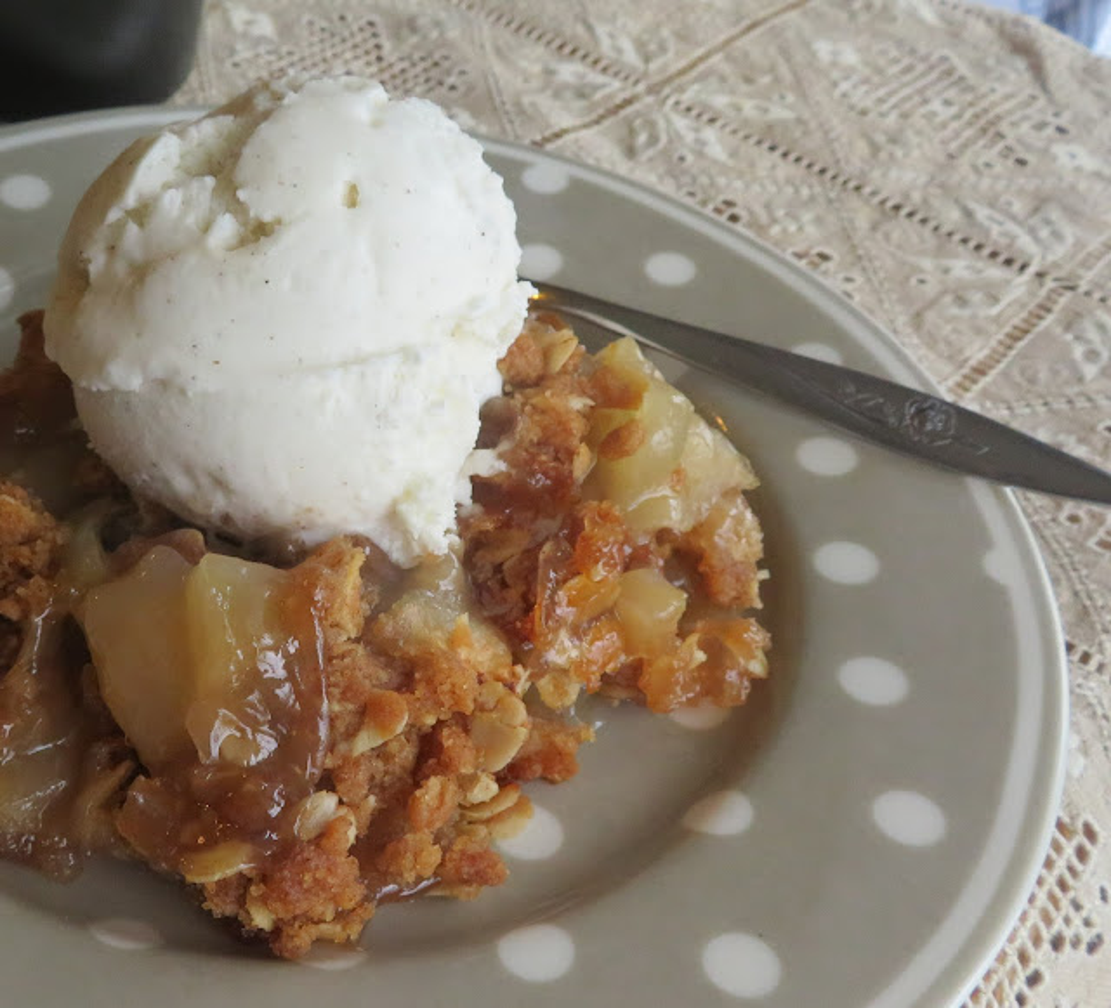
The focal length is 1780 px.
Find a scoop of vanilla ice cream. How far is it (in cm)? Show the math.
Pixel: (295, 314)
Edges: (157, 498), (441, 113)
Size in pixels = √((441 − 157)² + (498 − 113)²) = 478 px
Physical size ≈ 5.4 cm
Distance = focal length × physical size ÷ size in pixels = 1780 × 5.4 ÷ 478 = 20.1 cm
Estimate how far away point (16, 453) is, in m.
0.221
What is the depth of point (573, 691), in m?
0.215
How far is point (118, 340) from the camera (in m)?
0.195
